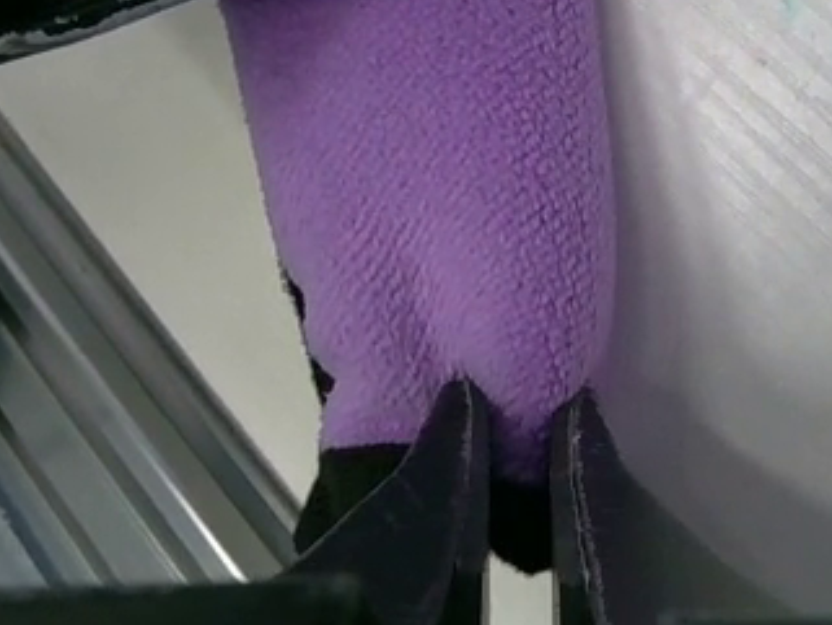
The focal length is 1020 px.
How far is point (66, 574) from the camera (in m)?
0.268
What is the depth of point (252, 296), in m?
0.212
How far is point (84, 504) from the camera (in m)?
0.259
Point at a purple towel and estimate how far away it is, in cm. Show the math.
Pixel: (418, 66)
Opposite edges: (275, 232), (607, 161)
Span in pixels = sqrt((607 - 275)^2 + (232 - 161)^2) = 340 px
True span ≈ 4.9 cm
Depth = focal length * true span / span in pixels = 1020 * 4.9 / 340 = 14.7 cm
